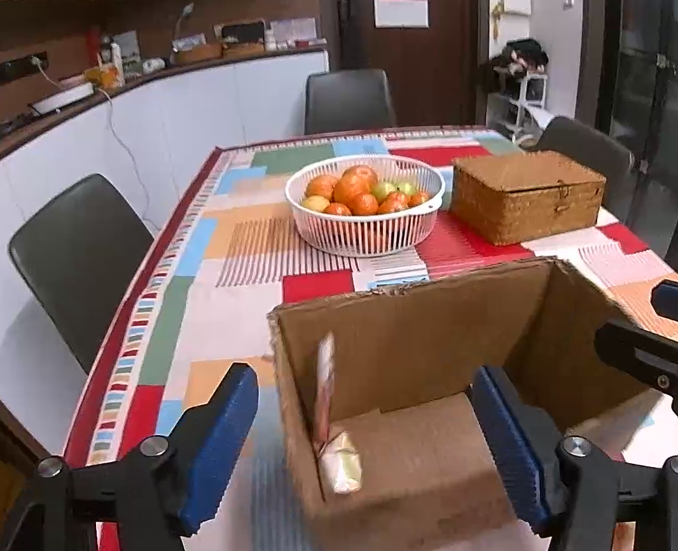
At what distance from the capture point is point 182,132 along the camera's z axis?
1.830 meters

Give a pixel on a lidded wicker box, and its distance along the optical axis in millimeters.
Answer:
(529, 200), 532 millimeters

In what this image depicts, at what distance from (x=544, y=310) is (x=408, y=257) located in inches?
10.72

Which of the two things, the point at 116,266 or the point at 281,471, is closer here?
the point at 281,471

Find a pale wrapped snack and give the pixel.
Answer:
(339,464)

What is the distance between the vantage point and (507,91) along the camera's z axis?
1.946 meters

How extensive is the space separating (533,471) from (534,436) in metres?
0.012

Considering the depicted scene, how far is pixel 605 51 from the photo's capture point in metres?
1.347

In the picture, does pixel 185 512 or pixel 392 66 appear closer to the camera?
pixel 185 512

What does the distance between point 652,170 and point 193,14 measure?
244.8 centimetres

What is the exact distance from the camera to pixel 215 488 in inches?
3.30

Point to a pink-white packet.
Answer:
[327,384]

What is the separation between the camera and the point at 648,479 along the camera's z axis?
63 millimetres

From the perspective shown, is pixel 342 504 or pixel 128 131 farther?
pixel 128 131

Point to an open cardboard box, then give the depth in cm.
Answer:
(415,333), 29.3 cm

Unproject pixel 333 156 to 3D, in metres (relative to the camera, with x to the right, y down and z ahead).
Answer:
(-0.016, -0.305, 0.972)

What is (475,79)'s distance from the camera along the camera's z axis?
2113 millimetres

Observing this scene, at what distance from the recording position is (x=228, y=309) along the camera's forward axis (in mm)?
496

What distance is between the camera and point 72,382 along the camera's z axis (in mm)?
943

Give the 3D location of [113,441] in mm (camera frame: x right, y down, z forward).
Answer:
(-237, 172, 332)

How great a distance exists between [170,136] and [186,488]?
2.106 m
